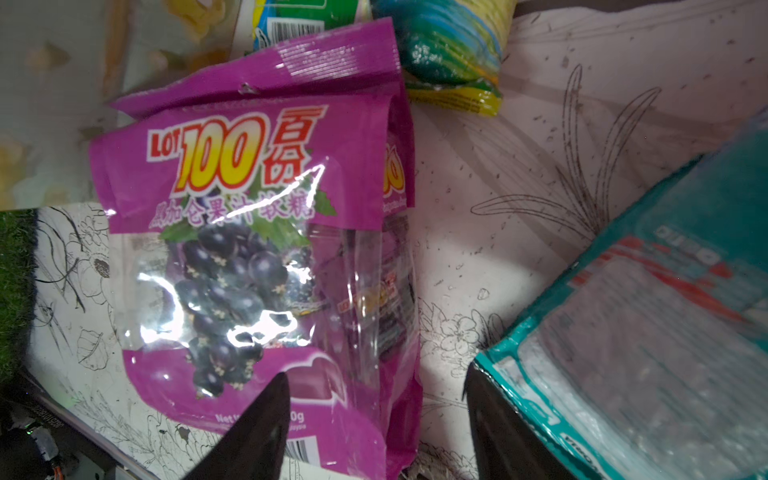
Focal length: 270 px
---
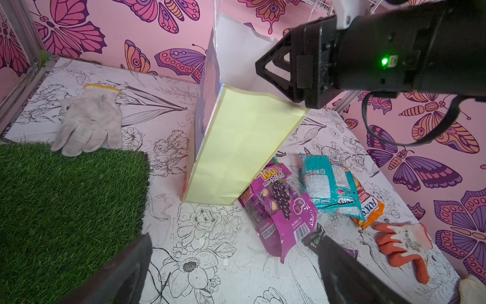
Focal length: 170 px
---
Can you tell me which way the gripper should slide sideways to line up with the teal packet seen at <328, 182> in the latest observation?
right
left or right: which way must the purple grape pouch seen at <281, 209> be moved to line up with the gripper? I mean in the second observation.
left
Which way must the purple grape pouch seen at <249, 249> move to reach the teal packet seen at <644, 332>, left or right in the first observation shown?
right
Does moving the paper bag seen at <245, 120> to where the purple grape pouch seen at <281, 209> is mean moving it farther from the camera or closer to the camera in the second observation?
farther
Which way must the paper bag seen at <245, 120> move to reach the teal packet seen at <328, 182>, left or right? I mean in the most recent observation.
right
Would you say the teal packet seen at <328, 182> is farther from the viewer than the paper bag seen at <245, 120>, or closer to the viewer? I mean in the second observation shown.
farther
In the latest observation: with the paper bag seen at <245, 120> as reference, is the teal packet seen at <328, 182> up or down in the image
down
